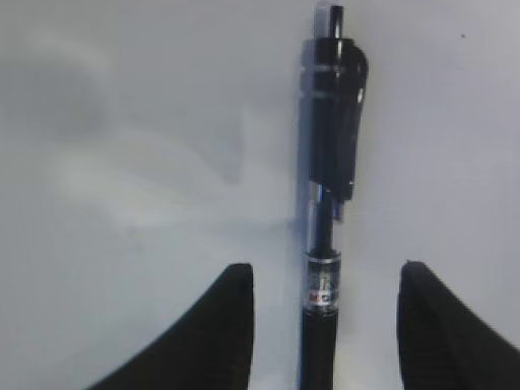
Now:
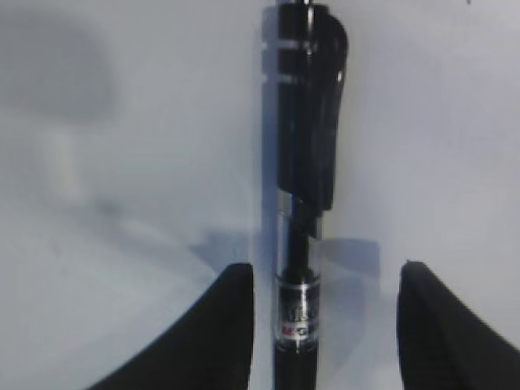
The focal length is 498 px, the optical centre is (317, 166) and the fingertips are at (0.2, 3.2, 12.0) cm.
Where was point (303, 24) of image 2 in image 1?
[333, 53]
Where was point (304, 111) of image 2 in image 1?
[332, 119]
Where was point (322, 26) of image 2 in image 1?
[348, 55]
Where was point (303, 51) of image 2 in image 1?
[333, 73]
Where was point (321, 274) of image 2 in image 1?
[342, 252]
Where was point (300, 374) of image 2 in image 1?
[322, 335]
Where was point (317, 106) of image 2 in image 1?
[343, 115]
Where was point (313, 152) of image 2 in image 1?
[338, 152]
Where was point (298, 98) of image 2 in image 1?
[328, 109]
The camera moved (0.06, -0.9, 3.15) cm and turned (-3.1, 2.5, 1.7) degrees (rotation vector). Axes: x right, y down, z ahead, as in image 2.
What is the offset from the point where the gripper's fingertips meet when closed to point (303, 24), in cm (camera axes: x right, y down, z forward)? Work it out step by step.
In image 1: (333, 53)
Lens distortion: small
With the camera's turn undone = (333, 53) rotated by (3.1, -2.5, -1.7) degrees = (308, 24)
Disparity in x = 308 - 303 = 5 px, too small to triangulate
Depth: about 10.6 cm
Right of the camera = (x - centre x) * depth / focal length = (303 - 317) * 10.6 / 498 = -0.3 cm
Down from the camera = (y - centre y) * depth / focal length = (24 - 166) * 10.6 / 498 = -3.0 cm
Offset = (right, down, depth) - fingertips = (-0.3, -3.0, 10.6) - (0.2, 3.2, 12.0) = (-0.5, -6.2, -1.4) cm
If I closed now, would that point be between the fingertips? no
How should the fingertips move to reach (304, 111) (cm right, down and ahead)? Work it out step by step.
In image 1: (332, 119)
Lens distortion: small
With the camera's turn undone = (332, 119) rotated by (3.1, -2.5, -1.7) degrees = (308, 92)
Disparity in y = 92 - 111 = -19 px
Pixels from centre = 92 - 166 = -74 px
Depth = (focal length * move down - pixels from centre * move ahead) / disparity = (498 * (-0.9) - (-74) * 3.15) / (-19) = (-448.2 - (-233.1)) / (-19) = -215.1 / (-19) = 11.3 cm
Right of the camera = (x - centre x) * depth / focal length = (304 - 317) * 11.3 / 498 = -0.3 cm
Down from the camera = (y - centre y) * depth / focal length = (111 - 166) * 11.3 / 498 = -1.2 cm
Offset = (right, down, depth) - fingertips = (-0.3, -1.2, 11.3) - (0.2, 3.2, 12.0) = (-0.5, -4.4, -0.7) cm
If I closed now, would that point be between the fingertips? no
